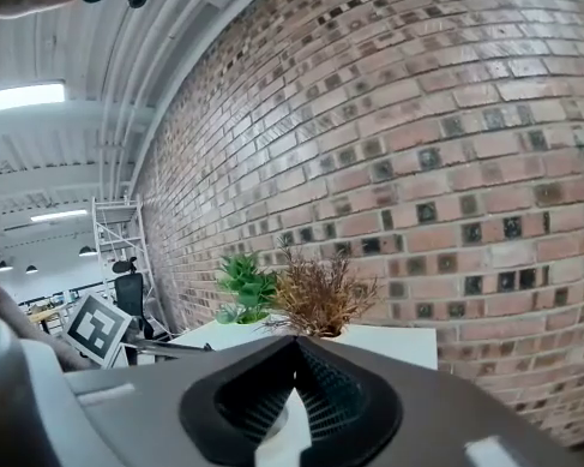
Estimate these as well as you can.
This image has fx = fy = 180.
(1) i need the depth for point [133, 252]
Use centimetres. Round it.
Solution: About 221 centimetres from the camera.
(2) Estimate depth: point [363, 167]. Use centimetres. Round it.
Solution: It's roughly 43 centimetres from the lens.
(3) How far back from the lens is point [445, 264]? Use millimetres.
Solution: Depth: 334 millimetres.
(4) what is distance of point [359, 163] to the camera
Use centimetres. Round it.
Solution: Close to 44 centimetres.
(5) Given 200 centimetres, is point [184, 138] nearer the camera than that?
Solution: Yes
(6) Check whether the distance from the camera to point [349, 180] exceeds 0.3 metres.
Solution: Yes
